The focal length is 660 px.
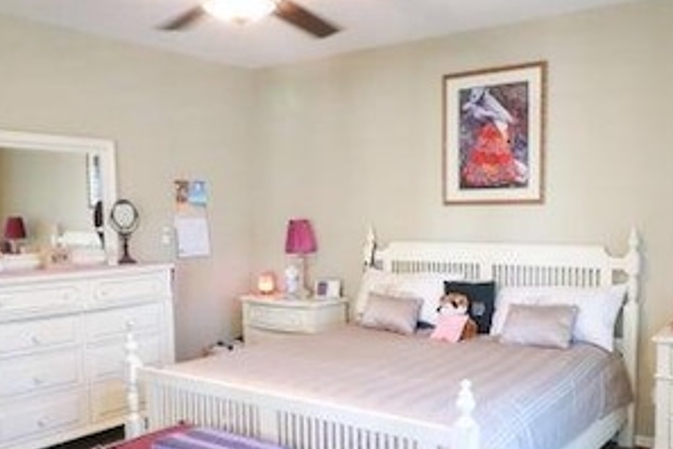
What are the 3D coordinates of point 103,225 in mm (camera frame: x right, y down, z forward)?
(-1588, 25, 4664)

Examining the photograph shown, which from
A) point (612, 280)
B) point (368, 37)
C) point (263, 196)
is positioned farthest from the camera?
point (263, 196)

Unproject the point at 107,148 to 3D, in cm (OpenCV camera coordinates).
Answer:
(-156, -50, 472)

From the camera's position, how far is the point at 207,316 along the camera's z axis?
5424mm

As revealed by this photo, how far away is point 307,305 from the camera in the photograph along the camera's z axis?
16.2 feet

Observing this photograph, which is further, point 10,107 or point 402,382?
point 10,107

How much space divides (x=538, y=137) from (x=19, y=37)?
10.9 feet

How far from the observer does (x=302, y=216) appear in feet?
18.3

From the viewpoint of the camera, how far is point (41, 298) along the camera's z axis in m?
3.91

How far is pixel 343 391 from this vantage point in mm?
2836

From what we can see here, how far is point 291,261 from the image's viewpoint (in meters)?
5.62

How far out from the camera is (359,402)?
268cm

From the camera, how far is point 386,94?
5.03 m

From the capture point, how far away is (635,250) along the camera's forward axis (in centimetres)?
384

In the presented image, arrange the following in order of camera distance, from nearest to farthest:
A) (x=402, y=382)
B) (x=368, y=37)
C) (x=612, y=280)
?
(x=402, y=382)
(x=612, y=280)
(x=368, y=37)

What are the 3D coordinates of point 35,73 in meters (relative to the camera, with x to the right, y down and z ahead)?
(-1.89, -0.93, 4.40)

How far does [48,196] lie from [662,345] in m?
3.84

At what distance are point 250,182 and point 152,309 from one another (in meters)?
1.69

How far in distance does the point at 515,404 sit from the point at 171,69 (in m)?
3.71

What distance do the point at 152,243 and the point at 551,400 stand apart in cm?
324

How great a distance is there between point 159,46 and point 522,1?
8.61ft

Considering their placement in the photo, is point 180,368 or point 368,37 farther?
point 368,37
